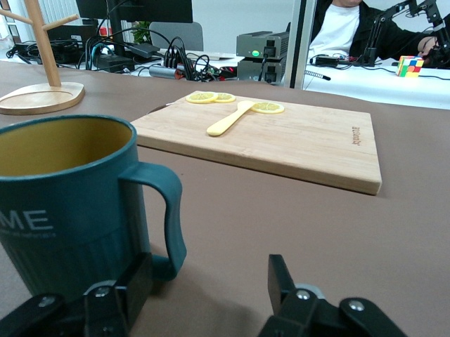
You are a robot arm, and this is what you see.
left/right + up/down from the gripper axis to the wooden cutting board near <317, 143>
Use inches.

right 4.9 in / up 3.2 in

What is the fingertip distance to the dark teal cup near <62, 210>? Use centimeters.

8.9 cm

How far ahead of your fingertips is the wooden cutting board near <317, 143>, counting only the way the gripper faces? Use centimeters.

18.9 cm

